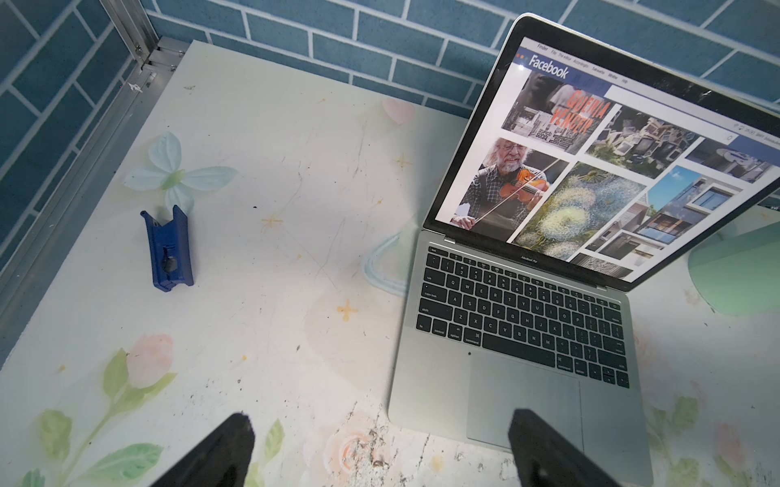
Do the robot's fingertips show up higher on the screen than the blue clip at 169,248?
No.

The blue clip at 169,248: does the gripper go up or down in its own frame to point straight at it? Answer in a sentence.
In the gripper's own frame, the vertical direction toward the blue clip at 169,248 is down.

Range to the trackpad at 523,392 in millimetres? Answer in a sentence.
The distance between the camera and the trackpad at 523,392 comes out to 307 millimetres.

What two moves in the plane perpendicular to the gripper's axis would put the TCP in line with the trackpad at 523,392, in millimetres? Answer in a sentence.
The sideways and vertical offset from the gripper's axis to the trackpad at 523,392 is 160 millimetres to the right and 174 millimetres down.

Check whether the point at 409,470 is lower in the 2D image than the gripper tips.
Yes.

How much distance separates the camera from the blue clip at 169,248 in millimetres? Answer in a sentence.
As far as I can tell, the blue clip at 169,248 is 277 millimetres from the camera.

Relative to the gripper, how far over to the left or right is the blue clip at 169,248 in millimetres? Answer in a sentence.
The left/right displacement of the blue clip at 169,248 relative to the tool tip is 215 millimetres to the left.

